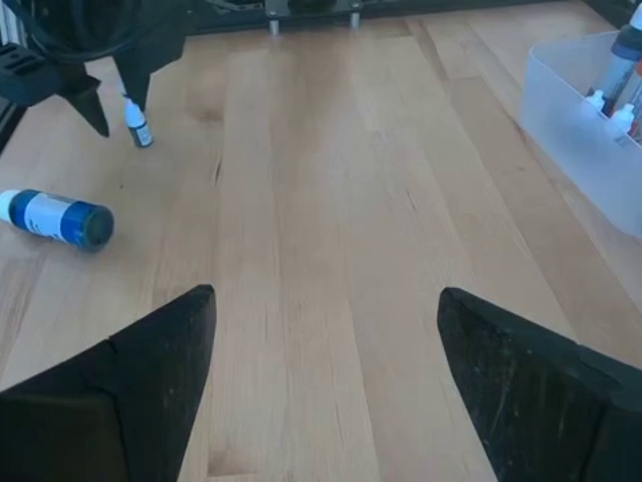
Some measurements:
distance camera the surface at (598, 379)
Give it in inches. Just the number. 2.6
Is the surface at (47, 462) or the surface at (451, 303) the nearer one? surface at (47, 462)
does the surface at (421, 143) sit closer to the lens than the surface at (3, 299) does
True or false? False
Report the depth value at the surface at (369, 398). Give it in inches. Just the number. 10.4
